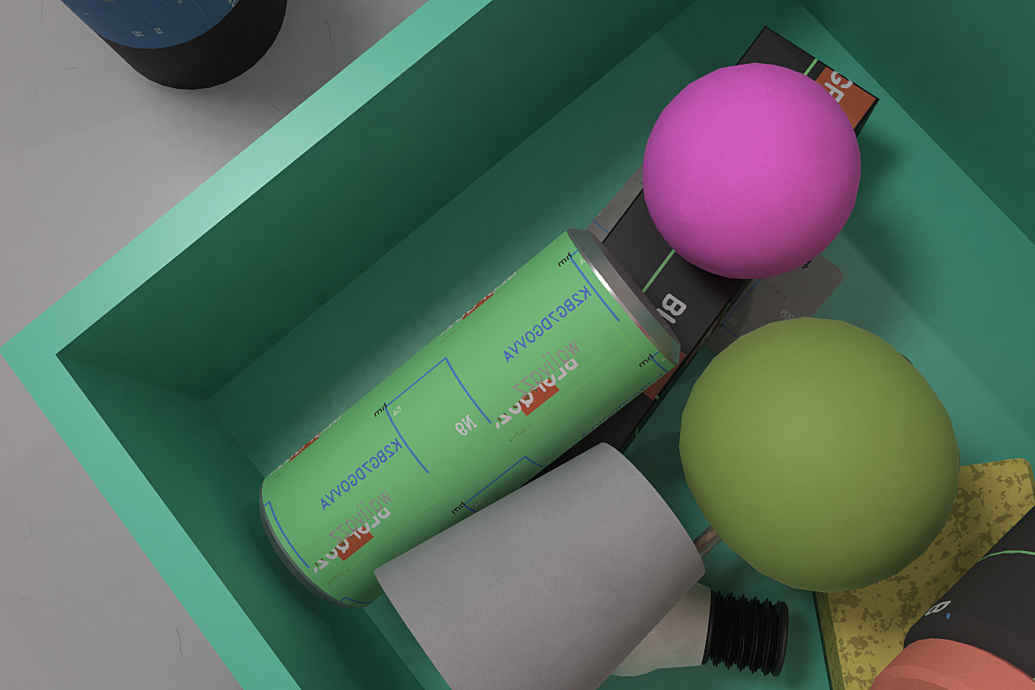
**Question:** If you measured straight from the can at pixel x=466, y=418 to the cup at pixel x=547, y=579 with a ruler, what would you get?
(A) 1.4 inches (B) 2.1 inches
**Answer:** B

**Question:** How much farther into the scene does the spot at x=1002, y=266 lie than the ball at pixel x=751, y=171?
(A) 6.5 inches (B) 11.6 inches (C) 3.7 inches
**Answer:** C

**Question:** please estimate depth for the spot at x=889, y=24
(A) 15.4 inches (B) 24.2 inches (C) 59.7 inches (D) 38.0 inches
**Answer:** A

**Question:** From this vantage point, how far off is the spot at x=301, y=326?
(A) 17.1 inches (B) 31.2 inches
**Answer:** A

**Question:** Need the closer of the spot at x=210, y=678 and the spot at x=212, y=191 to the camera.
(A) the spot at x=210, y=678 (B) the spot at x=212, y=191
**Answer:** B

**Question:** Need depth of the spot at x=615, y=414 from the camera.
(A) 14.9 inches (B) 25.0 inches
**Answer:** A

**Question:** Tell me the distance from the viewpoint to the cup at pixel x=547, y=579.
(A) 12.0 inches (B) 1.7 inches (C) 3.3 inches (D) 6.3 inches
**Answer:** A

